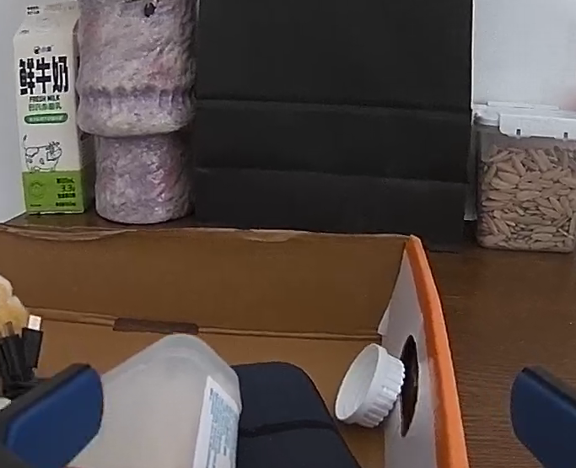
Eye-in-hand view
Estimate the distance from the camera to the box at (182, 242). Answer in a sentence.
From the viewpoint of this photo, the box at (182, 242) is 38.8 centimeters away.
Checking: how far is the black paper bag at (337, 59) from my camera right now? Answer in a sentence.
The camera depth at the black paper bag at (337, 59) is 53.9 centimeters.
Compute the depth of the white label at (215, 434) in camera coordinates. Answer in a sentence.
Looking through the camera, the white label at (215, 434) is about 21.2 centimeters away.
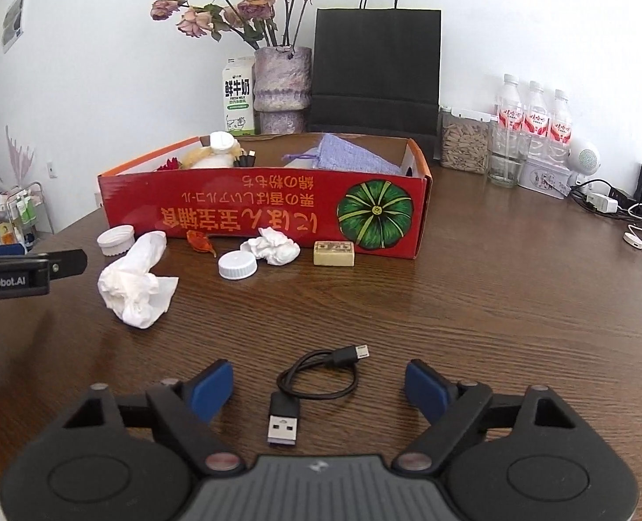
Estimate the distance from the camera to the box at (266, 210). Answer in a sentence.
From the viewpoint of this photo, the box at (266, 210) is 26.7 centimeters away.
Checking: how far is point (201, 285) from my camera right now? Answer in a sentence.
The camera depth at point (201, 285) is 23.4 centimeters.
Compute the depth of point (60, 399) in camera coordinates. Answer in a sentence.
Looking through the camera, point (60, 399) is about 13.2 centimeters away.
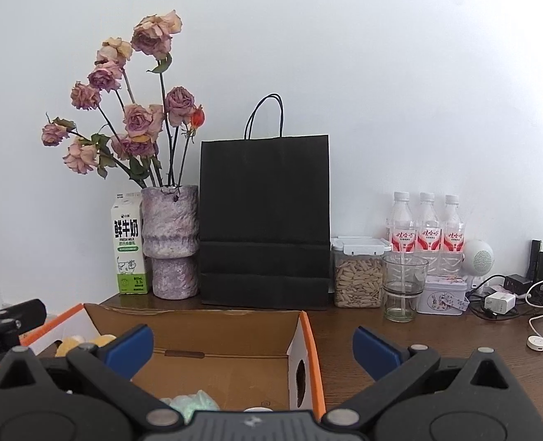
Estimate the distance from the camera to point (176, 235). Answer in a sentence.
From the viewpoint of this photo, point (176, 235) is 59.9 centimeters away.
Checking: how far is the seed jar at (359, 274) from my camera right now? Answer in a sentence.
The camera depth at the seed jar at (359, 274) is 55.9 centimeters.
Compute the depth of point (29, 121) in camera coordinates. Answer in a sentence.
Looking through the camera, point (29, 121) is about 76.6 centimeters away.
